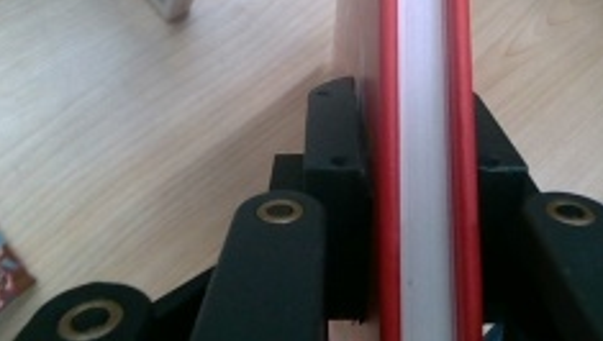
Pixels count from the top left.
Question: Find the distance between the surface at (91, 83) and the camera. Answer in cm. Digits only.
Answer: 29.7

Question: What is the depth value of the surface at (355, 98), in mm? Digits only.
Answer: 111

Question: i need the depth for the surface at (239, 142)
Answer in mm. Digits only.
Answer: 317

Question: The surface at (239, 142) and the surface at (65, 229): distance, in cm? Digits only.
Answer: 9.9

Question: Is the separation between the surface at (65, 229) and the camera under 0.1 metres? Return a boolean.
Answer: false

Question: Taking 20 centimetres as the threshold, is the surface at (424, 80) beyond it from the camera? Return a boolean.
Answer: false

